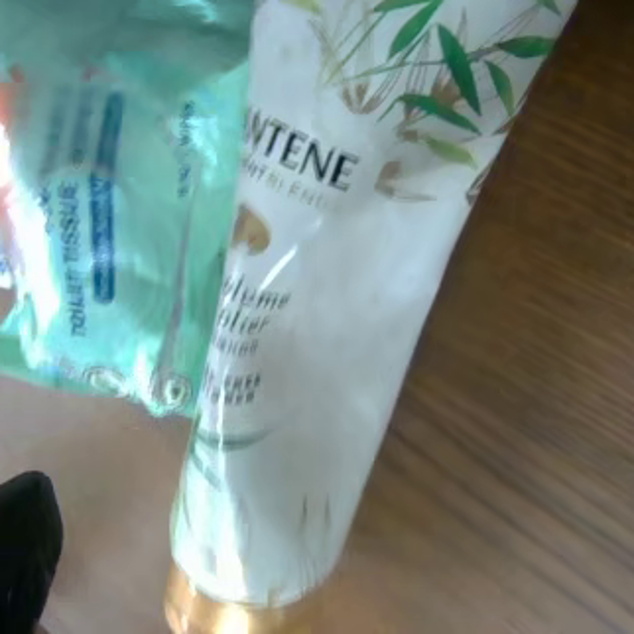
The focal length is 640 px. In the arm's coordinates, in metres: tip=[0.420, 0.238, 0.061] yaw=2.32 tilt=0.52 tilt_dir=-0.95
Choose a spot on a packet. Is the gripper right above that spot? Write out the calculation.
Packet: at (123, 62)
Spot straight below the gripper: (513, 334)
Gap right in the image ≈ -0.086 m
Gap up in the image ≈ 0.061 m
Image right, in the arm's axes = (cos(yaw), sin(yaw)) = (cos(2.32), sin(2.32)) = (-0.681, 0.732)
Image up, in the arm's axes = (-sin(yaw), cos(yaw)) = (-0.732, -0.681)
Move = gap right * image right + gap up * image up = -0.086 * (-0.681, 0.732) + 0.061 * (-0.732, -0.681) = (0.014, -0.104) m
Target = tip + move = (0.420, 0.238) + (0.014, -0.104) = (0.434, 0.134) m
Distance to move = sqrt(0.014^2 + (-0.104)^2) = 0.105 m
Lined up (within 0.02 m)? 0.105 >= 0.02, so no
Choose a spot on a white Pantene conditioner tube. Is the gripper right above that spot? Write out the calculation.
White Pantene conditioner tube: at (410, 14)
Spot straight below the gripper: (513, 334)
Gap right in the image ≈ -0.010 m
Gap up in the image ≈ 0.069 m
Image right, in the arm's axes = (cos(yaw), sin(yaw)) = (cos(2.32), sin(2.32)) = (-0.681, 0.732)
Image up, in the arm's axes = (-sin(yaw), cos(yaw)) = (-0.732, -0.681)
Move = gap right * image right + gap up * image up = -0.010 * (-0.681, 0.732) + 0.069 * (-0.732, -0.681) = (-0.044, -0.054) m
Target = tip + move = (0.420, 0.238) + (-0.044, -0.054) = (0.376, 0.184) m
Distance to move = sqrt((-0.044)^2 + (-0.054)^2) = 0.070 m
Lined up (within 0.02 m)? 0.070 >= 0.02, so no
